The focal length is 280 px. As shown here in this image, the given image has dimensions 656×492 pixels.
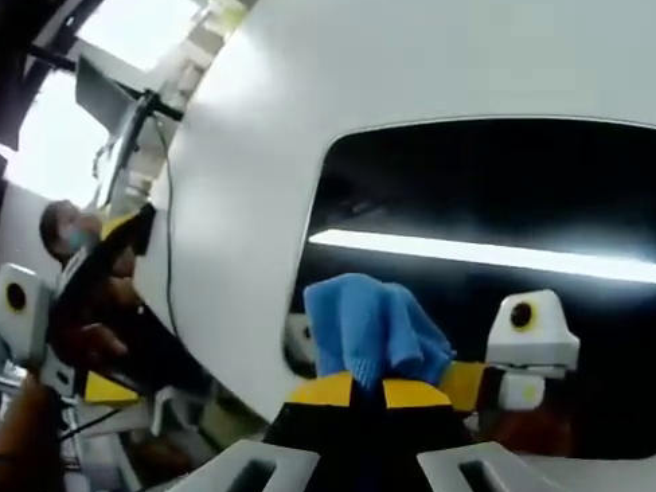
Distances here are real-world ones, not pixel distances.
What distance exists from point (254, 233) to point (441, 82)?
0.179m

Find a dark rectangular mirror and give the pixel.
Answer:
(514, 200)

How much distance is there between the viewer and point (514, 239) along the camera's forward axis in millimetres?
103

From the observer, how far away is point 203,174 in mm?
337

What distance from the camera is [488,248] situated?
4.35 inches

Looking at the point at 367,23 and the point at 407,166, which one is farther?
the point at 367,23

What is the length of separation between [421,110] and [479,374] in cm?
14.9

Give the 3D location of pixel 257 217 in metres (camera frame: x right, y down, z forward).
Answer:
(-0.059, -0.024, 0.230)

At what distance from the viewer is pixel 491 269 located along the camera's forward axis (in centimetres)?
10.7

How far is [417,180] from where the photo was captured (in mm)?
141

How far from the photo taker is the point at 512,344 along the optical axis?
93 mm

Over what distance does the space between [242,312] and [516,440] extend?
0.201m

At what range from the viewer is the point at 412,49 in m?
0.171

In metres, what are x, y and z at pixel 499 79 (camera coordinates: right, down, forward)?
(0.098, -0.099, 0.124)

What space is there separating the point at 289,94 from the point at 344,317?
0.233 m

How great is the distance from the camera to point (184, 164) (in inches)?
16.10

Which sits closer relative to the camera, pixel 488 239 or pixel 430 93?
pixel 488 239

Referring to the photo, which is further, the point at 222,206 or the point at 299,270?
the point at 222,206

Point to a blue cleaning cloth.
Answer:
[366, 328]
